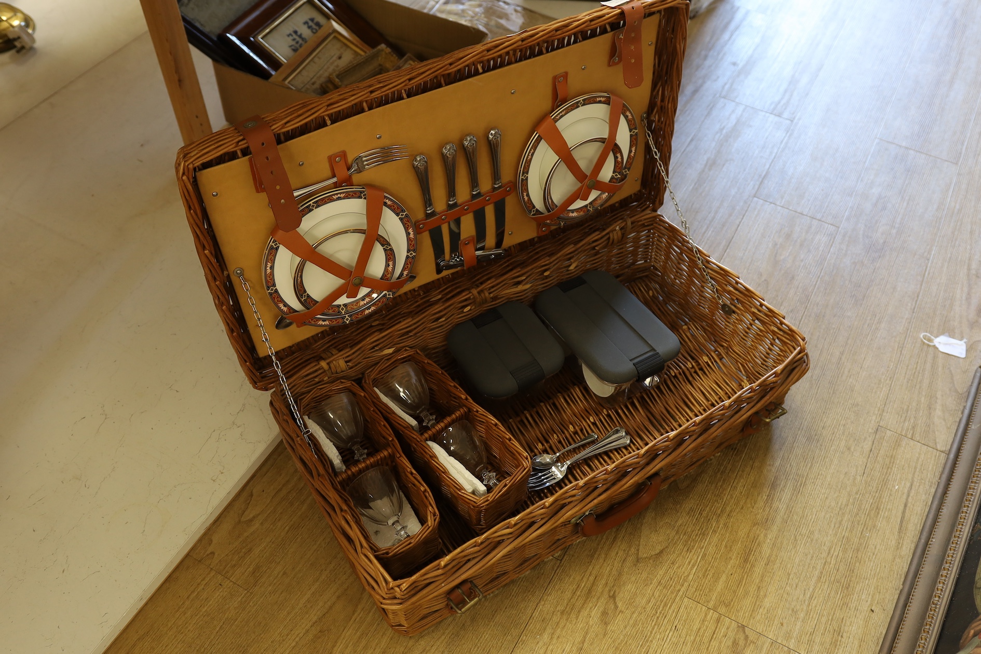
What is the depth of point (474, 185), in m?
1.10
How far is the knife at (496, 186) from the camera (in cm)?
112.2
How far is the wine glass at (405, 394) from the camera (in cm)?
114.6
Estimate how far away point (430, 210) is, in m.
1.07
